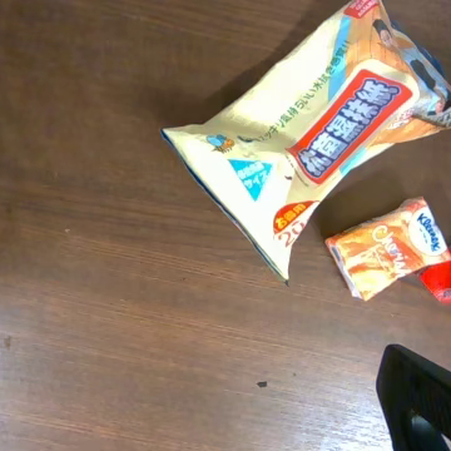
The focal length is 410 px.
In the image, the sideways direction away from the yellow snack bag seen at (x=353, y=95) for the gripper is left.
Gripper direction (vertical, image) to get away from the yellow snack bag seen at (x=353, y=95): down.
To bring the small orange pack to the horizontal middle of the image, push it to the left.
The way the small orange pack must go, vertically in the frame, to land at the yellow snack bag seen at (x=353, y=95) is up.
